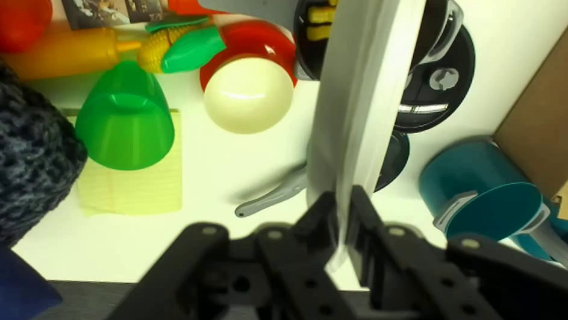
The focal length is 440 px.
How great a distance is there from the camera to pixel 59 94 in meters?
0.402

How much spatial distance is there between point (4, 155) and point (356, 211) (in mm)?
220

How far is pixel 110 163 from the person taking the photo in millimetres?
377

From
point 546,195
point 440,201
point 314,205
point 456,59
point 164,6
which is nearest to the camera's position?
point 314,205

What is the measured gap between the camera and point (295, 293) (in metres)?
0.092

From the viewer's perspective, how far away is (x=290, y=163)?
1.717ft

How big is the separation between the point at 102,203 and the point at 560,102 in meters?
0.510

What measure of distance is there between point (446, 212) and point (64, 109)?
16.51 inches

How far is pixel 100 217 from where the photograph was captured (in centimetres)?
51.7

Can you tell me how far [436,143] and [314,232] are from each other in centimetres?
45.6

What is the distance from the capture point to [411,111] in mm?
472

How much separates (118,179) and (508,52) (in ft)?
1.451

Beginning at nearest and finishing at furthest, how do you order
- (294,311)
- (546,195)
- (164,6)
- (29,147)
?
(294,311) < (29,147) < (164,6) < (546,195)

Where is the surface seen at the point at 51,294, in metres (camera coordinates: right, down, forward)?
(-0.182, 0.105, 0.334)

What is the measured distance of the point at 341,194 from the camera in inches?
6.26

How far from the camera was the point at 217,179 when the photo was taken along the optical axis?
0.515 meters

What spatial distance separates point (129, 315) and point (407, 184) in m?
0.541

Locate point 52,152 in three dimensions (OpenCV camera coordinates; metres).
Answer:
(-0.159, -0.005, 0.293)

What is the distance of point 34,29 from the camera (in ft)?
1.045

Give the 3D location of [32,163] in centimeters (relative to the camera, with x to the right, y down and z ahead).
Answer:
(-16.2, 0.2, 27.4)

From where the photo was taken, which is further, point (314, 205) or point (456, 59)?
point (456, 59)

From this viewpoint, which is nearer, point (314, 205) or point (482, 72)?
point (314, 205)

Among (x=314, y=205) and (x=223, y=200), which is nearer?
(x=314, y=205)
